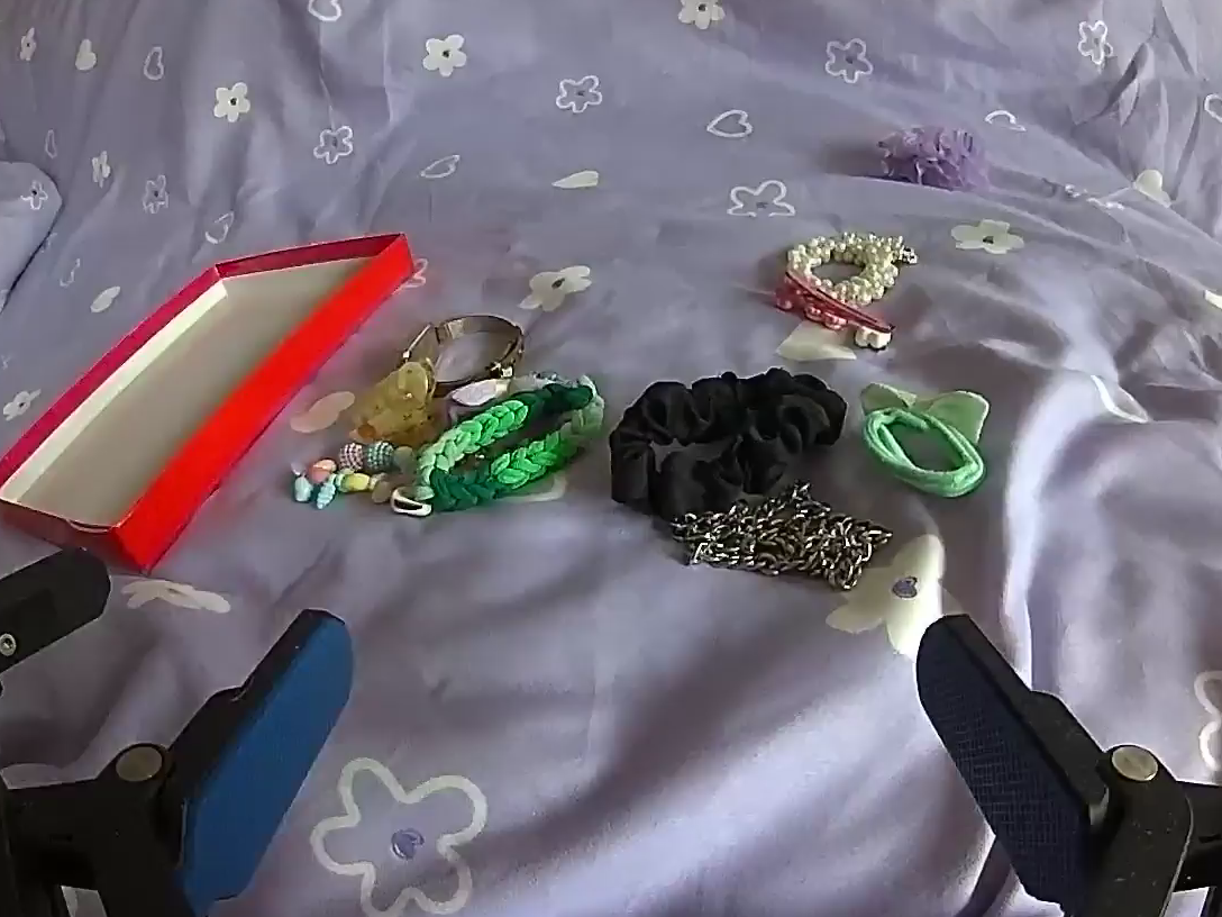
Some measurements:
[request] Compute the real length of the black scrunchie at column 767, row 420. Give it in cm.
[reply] 7.9 cm
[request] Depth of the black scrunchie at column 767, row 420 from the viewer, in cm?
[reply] 23.1 cm
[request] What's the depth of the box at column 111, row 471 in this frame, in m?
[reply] 0.329 m
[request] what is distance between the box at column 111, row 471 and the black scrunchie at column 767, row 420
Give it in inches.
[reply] 14.6 in
